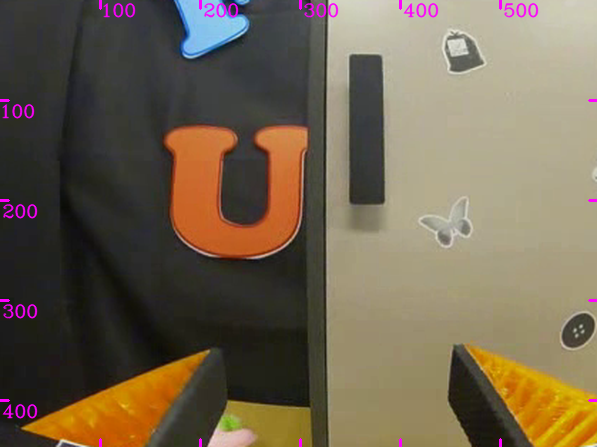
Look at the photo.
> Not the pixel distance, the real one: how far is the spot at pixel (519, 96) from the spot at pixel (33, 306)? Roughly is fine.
950 millimetres.
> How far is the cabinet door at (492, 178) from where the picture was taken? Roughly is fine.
409 millimetres.
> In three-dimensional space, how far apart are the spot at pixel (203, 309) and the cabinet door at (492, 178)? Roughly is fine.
675 millimetres.
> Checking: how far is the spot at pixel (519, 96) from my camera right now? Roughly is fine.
399 millimetres.
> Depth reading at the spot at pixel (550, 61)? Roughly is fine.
392 millimetres.
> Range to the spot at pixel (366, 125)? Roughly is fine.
410 millimetres.
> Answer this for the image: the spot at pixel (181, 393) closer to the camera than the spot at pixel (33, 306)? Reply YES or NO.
YES.
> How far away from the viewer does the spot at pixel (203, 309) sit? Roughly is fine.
907 millimetres.
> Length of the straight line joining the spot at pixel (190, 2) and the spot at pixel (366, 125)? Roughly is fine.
764 millimetres.
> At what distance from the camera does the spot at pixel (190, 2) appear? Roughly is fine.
919 millimetres.
